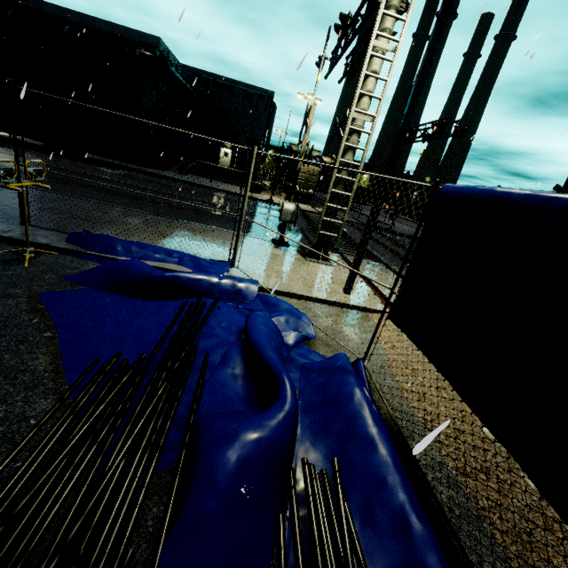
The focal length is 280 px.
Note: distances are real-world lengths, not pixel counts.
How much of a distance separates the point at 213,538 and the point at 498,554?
2766 millimetres

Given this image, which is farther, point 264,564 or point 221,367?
point 221,367

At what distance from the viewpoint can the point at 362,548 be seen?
2.44 m

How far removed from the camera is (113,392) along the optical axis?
3.10m

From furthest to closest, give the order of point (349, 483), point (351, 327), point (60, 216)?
point (60, 216) → point (351, 327) → point (349, 483)

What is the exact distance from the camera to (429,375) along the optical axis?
5.20 metres

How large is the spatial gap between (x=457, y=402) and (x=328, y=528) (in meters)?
3.23

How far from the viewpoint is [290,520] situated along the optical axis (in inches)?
100

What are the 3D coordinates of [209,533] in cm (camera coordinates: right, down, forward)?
(-54, 182, 207)

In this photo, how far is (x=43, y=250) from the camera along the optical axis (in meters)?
6.12

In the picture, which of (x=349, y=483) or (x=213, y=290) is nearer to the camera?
(x=349, y=483)

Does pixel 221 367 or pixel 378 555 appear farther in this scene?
pixel 221 367

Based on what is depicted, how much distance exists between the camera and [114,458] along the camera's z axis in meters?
2.47

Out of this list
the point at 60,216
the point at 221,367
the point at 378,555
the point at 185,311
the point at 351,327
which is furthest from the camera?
the point at 60,216

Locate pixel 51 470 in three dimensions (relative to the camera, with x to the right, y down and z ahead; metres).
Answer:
(-1.89, 1.53, 2.32)

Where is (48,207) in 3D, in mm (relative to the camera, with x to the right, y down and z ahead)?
(-7325, -2386, 8828)

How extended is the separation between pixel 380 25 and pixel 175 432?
1109 centimetres

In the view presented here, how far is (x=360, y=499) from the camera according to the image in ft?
9.02

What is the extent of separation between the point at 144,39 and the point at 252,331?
1234 inches

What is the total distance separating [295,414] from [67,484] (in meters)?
2.02

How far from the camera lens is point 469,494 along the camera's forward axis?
3205 mm

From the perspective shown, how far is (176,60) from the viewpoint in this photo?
2880 centimetres

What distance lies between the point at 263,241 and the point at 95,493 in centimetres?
976
